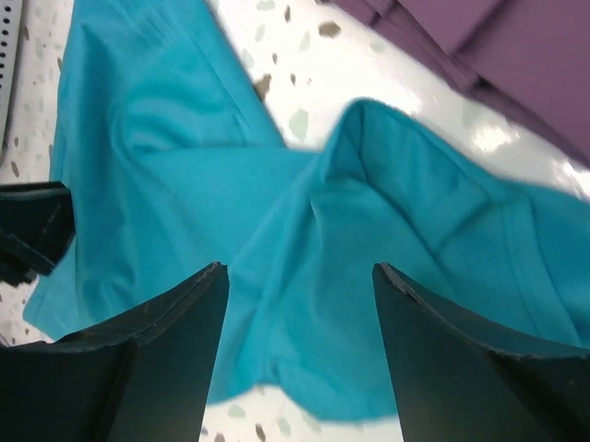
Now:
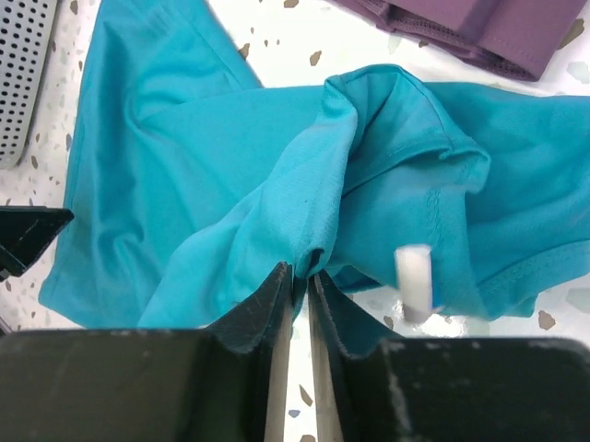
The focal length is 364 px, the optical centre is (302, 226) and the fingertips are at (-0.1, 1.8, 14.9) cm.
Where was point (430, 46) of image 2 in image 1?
[520, 129]
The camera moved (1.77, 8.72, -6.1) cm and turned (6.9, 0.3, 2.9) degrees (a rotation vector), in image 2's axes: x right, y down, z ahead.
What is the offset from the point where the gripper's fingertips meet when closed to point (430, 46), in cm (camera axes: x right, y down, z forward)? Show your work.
In image 1: (520, 129)
Lens distortion: small
With the camera's turn undone = (520, 129) rotated by (-6.9, -0.3, -2.9) degrees = (508, 164)
Shift in y = 164 - 46 = 118 px
Pixels from centre = 164 - 226 = -62 px
Depth = (focal length * move down - pixels from centre * move ahead) / shift = (364 * 8.72 - (-62) * (-6.1)) / 118 = (3174.08 - 378.2) / 118 = 2795.88 / 118 = 23.7 cm
Right of the camera: about 8.4 cm
Down from the camera: about -11.8 cm
Offset = (right, down, depth) - fingertips = (8.4, -11.8, 23.7) - (-0.1, 1.8, 14.9) = (8.5, -13.6, 8.8) cm
Between the fingers? no
